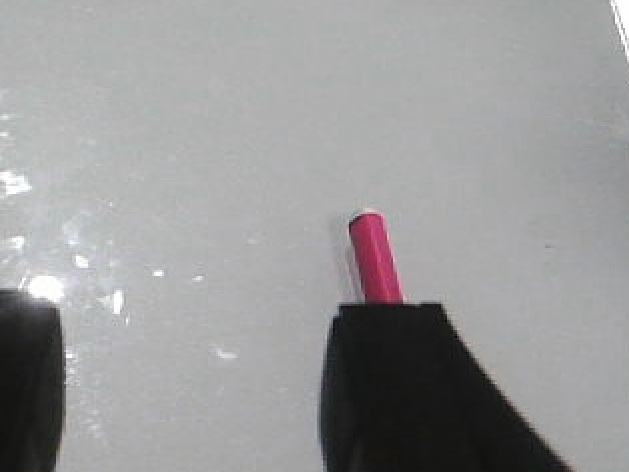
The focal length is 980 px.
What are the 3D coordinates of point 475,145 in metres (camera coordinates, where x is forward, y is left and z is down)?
(0.483, -0.077, -0.044)

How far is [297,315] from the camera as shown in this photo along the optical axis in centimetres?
41.0

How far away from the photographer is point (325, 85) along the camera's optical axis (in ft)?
1.591

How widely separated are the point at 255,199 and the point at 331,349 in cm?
32.6

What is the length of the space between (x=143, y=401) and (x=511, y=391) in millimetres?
147

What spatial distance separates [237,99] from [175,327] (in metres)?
0.128

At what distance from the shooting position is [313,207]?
1.450 ft

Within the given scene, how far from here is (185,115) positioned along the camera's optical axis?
455 mm

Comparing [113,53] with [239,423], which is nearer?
[239,423]

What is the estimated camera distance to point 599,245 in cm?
46.4

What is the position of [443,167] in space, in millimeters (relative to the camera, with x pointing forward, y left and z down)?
(471, -61, -33)

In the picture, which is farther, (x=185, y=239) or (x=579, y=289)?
(x=579, y=289)

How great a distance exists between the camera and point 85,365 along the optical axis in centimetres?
37.7

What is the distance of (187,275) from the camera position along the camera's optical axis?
40.8 cm

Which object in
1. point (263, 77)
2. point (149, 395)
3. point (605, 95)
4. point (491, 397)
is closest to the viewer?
point (491, 397)

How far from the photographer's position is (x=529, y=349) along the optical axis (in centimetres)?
42.6

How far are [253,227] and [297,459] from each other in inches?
4.04

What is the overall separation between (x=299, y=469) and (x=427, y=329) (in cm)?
27.3

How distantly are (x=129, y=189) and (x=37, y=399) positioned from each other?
13.09 inches

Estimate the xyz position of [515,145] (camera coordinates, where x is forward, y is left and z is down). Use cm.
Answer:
(48.8, -9.7, -4.5)

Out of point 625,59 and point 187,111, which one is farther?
point 625,59

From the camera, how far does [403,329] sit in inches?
4.40

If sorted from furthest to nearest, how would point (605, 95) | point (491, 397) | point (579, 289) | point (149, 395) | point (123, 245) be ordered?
point (605, 95)
point (579, 289)
point (123, 245)
point (149, 395)
point (491, 397)
